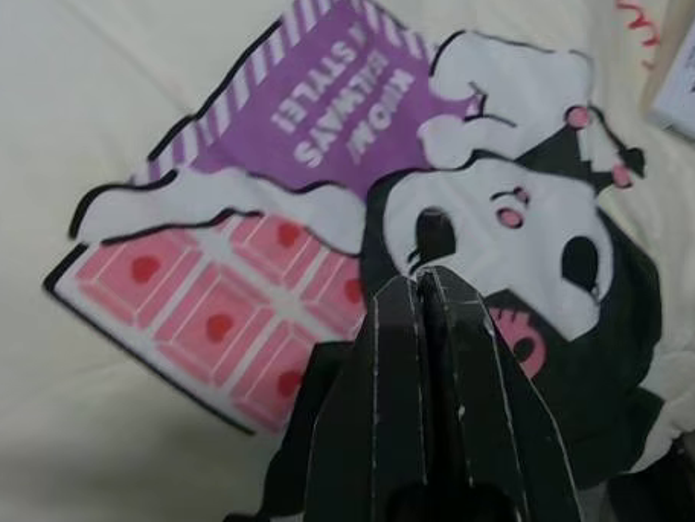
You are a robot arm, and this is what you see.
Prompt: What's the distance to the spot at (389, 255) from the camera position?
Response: I'd say 22.3 cm.

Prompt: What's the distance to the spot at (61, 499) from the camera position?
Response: I'd say 18.3 cm.

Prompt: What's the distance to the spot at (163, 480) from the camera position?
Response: I'd say 19.2 cm.

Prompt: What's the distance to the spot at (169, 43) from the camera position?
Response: I'd say 21.7 cm.

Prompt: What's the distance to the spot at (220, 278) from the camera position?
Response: I'd say 19.4 cm.

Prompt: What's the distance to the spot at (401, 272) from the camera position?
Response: I'd say 22.3 cm.

